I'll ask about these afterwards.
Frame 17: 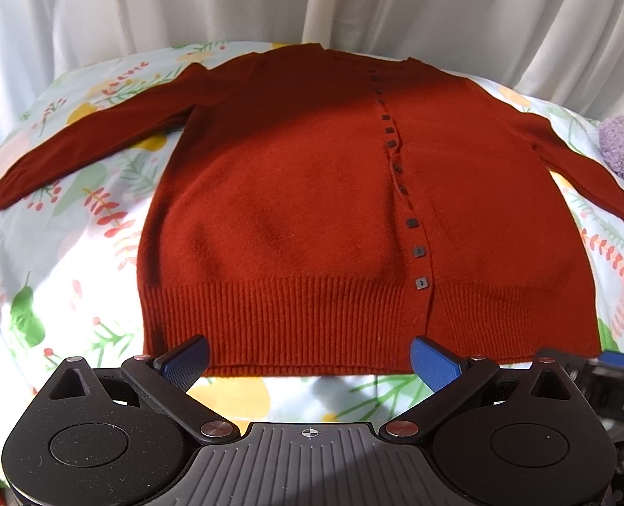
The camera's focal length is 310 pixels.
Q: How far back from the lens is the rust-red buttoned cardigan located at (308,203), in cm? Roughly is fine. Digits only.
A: 28
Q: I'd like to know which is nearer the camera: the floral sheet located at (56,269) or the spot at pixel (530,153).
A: floral sheet located at (56,269)
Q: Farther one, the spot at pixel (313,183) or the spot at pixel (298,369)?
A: spot at pixel (313,183)
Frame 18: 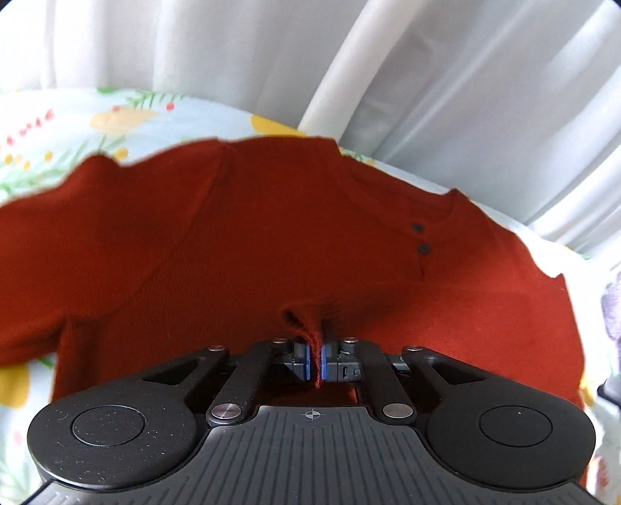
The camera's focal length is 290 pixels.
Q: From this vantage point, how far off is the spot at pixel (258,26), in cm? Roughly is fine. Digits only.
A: 22
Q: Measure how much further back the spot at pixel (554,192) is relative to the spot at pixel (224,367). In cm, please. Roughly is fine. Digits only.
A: 29
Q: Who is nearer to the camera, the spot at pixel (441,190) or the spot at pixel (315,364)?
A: spot at pixel (315,364)
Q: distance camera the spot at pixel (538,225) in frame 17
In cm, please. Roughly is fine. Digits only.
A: 29
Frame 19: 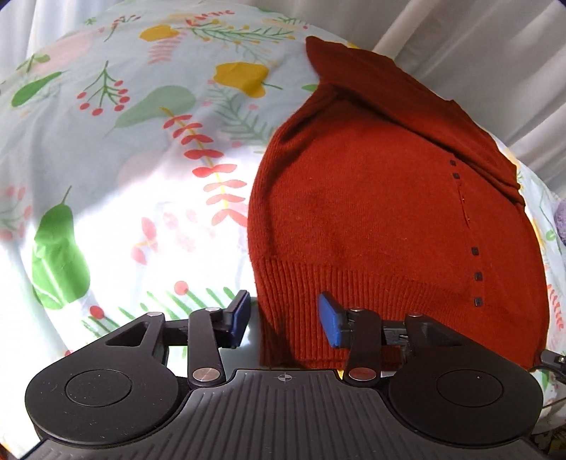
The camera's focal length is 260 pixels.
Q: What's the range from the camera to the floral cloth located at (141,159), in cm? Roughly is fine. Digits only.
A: 19
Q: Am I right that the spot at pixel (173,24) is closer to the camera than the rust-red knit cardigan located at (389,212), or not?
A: no
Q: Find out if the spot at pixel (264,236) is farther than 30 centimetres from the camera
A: no
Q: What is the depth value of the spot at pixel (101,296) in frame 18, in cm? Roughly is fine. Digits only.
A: 13
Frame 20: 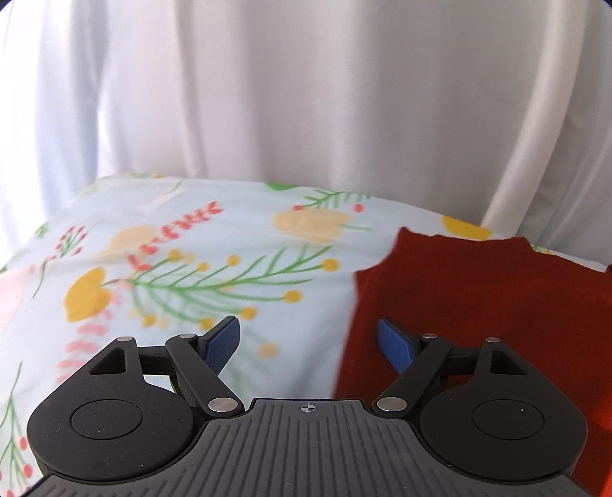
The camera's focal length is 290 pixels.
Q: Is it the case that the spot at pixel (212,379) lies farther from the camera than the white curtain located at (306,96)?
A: no
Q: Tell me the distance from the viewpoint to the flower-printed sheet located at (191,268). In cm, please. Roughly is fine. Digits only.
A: 23
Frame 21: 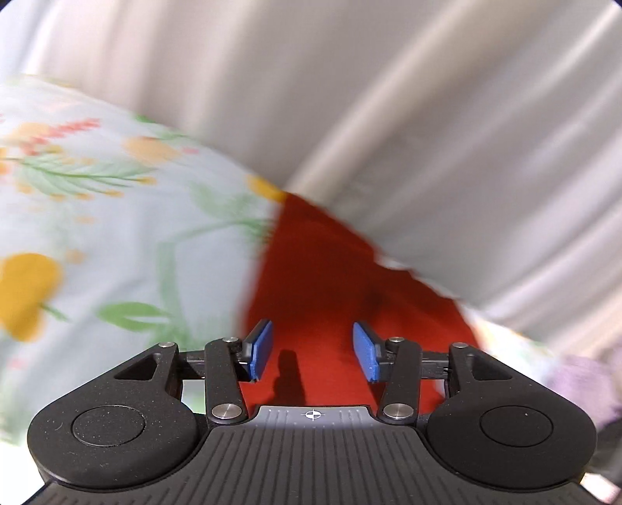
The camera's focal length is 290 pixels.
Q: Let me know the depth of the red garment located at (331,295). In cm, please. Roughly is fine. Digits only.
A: 30
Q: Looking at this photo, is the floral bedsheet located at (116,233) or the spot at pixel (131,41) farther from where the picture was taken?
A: spot at pixel (131,41)
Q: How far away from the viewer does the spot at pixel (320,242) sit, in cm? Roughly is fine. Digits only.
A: 35
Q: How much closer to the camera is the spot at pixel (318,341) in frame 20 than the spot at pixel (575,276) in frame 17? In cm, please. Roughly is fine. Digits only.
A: 7
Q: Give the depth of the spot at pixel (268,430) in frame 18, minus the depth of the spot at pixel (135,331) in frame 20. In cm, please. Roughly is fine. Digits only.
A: -12
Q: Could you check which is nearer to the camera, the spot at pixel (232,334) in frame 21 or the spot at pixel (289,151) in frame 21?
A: spot at pixel (232,334) in frame 21
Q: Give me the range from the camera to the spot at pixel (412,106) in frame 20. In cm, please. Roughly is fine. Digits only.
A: 25
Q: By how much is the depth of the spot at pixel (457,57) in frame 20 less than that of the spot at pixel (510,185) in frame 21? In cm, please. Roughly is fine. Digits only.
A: 17
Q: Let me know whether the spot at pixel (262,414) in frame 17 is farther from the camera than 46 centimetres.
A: no
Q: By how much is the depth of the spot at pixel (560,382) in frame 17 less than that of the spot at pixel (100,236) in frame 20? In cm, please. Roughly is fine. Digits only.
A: 20
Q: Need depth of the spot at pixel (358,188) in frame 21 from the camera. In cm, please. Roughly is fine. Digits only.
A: 42
